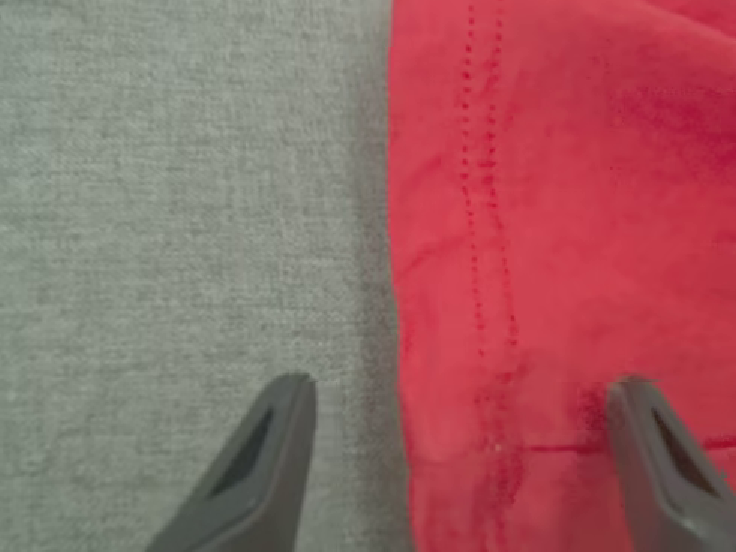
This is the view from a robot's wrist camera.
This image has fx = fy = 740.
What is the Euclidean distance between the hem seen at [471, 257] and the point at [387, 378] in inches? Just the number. 1.0
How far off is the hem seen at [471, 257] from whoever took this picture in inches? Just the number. 4.8
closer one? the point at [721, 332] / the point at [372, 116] point at [721, 332]
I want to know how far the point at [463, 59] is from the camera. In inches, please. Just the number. 5.2
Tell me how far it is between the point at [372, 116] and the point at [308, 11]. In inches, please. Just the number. 1.3
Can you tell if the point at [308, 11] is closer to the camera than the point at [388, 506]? no
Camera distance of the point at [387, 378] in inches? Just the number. 4.9
